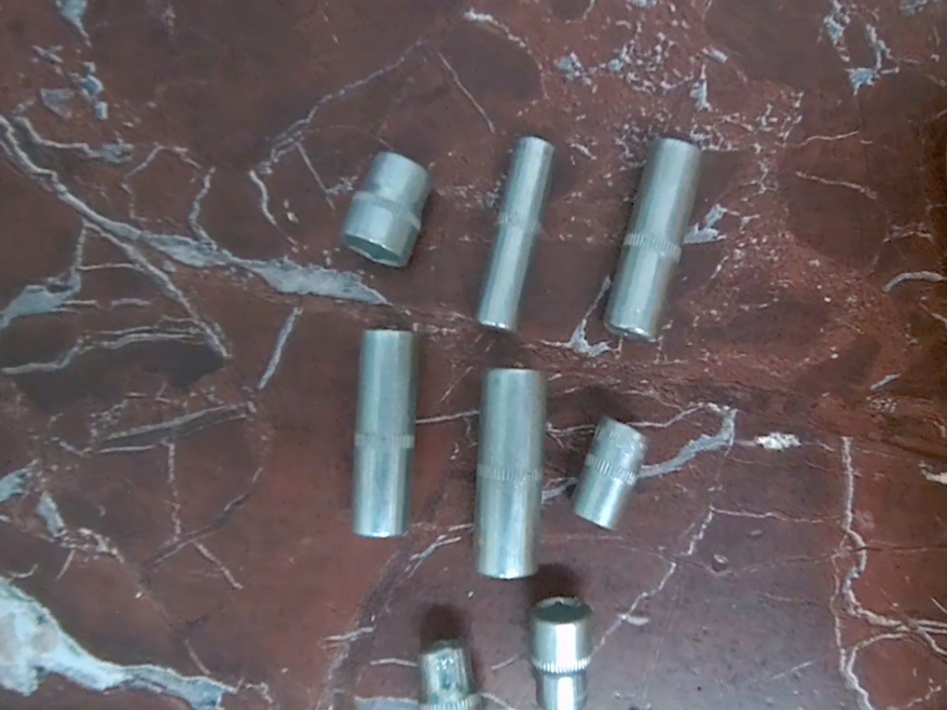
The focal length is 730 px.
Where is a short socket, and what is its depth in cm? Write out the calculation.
Pixel: (382, 223)
Edge pixels: (370, 259), (406, 158)
Apparent size = √((406 − 370)² + (259 − 158)²) = 107 px
Actual size ≈ 2.5 cm
Distance from the camera = focal length × actual size / apparent size = 730 × 2.5 / 107 = 17.1 cm
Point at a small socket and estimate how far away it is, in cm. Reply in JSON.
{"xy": [562, 624], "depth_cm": 17.6}
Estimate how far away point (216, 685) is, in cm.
18.7
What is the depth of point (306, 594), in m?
0.19
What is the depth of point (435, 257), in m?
0.20
